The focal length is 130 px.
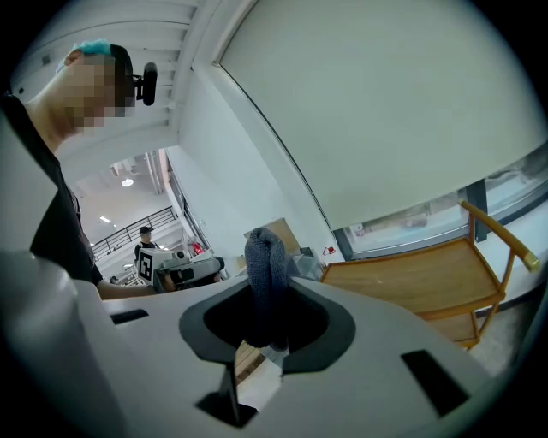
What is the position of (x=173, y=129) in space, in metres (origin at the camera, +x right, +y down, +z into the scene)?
(-1.418, -1.215, 1.363)

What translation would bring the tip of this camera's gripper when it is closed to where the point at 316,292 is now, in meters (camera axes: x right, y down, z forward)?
(0.034, -0.004, -0.035)

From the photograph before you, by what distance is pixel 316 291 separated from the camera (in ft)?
0.24

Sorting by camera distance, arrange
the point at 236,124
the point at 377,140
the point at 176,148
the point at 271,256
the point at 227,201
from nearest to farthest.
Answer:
the point at 271,256 < the point at 377,140 < the point at 236,124 < the point at 227,201 < the point at 176,148

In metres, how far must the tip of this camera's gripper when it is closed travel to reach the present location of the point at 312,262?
0.62

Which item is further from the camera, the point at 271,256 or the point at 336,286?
the point at 336,286

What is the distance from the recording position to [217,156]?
98.2cm

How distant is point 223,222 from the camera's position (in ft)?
4.77

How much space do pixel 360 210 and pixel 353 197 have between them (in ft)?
0.28

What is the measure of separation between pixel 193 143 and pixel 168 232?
6591 mm

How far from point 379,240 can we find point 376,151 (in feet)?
2.36

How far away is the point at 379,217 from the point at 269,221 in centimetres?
66.8

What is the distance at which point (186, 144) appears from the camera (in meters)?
1.39

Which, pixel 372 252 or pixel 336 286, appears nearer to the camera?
pixel 336 286

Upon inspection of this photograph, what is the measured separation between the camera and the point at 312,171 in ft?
2.46

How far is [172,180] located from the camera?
16.415 ft

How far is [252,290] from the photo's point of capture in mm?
86

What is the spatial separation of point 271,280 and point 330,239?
839 mm

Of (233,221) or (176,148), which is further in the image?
(176,148)

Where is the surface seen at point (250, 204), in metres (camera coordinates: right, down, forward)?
(-0.166, -0.072, 0.942)

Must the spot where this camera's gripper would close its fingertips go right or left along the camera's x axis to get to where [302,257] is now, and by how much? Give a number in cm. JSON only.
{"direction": "right", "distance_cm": 15.7}

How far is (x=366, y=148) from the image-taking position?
0.50 m

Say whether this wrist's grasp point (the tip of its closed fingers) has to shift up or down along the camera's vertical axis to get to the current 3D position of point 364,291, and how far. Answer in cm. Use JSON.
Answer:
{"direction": "down", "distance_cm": 22.7}

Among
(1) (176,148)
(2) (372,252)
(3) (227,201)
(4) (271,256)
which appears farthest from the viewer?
(1) (176,148)

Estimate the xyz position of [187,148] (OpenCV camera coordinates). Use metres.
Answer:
(-1.133, -0.877, 1.409)

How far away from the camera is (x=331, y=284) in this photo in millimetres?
497

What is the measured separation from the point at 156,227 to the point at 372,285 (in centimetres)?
816.6
